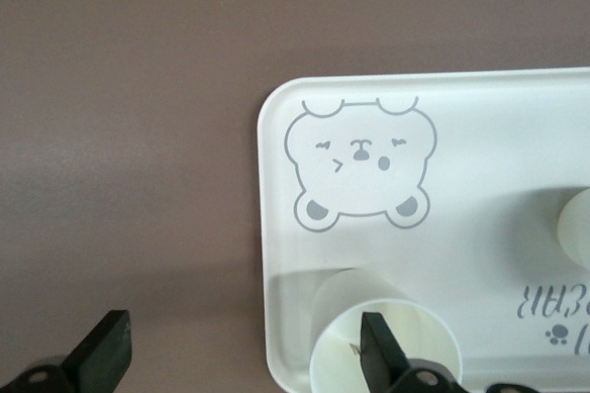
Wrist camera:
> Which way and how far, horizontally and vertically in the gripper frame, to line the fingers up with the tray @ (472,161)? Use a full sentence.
It's 149 millimetres right and 70 millimetres up in the gripper's frame.
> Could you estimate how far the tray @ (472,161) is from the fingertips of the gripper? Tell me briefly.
About 197 millimetres straight-line.
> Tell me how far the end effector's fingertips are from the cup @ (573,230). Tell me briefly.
Around 231 millimetres, I'd say.
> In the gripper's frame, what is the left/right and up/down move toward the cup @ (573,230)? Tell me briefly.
It's 209 millimetres right and 24 millimetres up.
